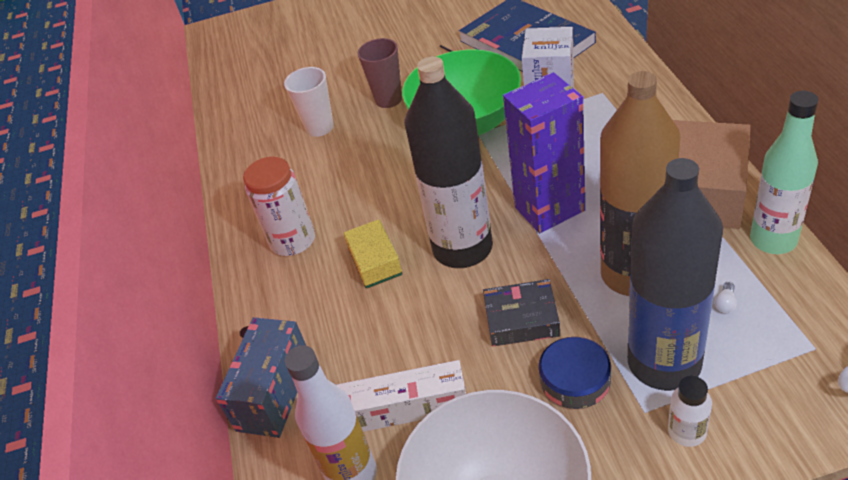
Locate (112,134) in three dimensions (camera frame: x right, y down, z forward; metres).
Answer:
(-0.341, -0.116, 0.907)

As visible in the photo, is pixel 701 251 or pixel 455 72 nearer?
pixel 701 251

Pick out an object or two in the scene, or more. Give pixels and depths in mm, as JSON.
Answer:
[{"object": "bulb", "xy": [726, 298], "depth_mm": 1018}, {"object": "box", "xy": [521, 312], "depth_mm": 1048}]

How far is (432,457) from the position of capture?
36.13 inches

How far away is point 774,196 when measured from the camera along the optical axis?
1.021m

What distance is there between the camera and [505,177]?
4.154 feet

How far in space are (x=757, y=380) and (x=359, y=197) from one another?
630mm

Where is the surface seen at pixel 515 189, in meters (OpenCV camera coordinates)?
(0.131, -0.072, 1.182)

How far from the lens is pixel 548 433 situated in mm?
907

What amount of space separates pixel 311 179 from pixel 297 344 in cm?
37.3

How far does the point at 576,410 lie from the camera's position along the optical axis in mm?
974

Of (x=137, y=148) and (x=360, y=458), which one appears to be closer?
(x=360, y=458)

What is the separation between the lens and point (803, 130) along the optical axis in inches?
37.62

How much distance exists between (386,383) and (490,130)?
0.527 metres

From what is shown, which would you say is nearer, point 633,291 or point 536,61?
point 633,291

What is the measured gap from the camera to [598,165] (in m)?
1.253

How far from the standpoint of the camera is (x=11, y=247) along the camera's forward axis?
97.01 inches

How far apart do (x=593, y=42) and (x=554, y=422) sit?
2.661 ft
